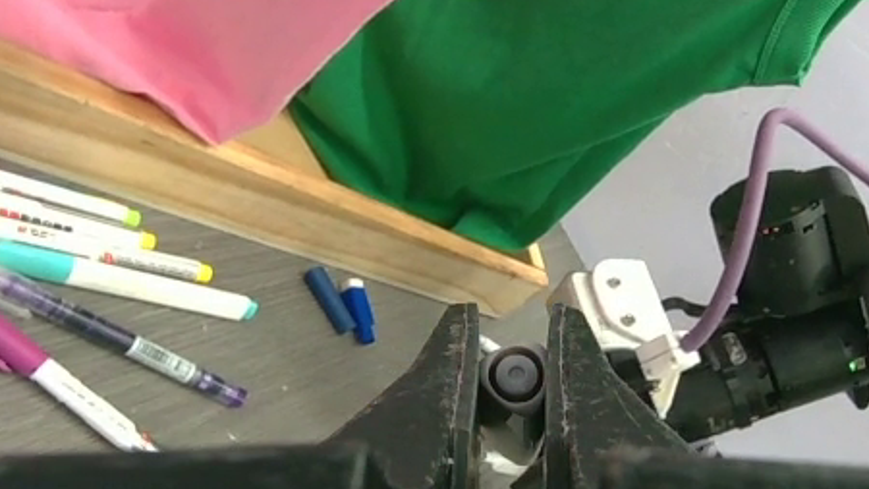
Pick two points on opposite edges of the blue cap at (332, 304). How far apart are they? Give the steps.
Actual size ≈ 4.1 cm
Opposite edges: (310, 269), (348, 329)
Size in the image = √((348 − 310)² + (329 − 269)²) = 71 px
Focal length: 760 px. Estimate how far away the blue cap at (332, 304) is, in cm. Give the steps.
Distance from the camera = focal length × actual size ÷ size in the image = 760 × 4.1 ÷ 71 = 43.9 cm
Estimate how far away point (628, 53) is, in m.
0.424
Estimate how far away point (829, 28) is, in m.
0.390
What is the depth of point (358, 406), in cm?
42.4
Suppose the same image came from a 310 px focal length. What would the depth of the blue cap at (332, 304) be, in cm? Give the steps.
Distance from the camera = focal length × actual size ÷ size in the image = 310 × 4.1 ÷ 71 = 17.9 cm
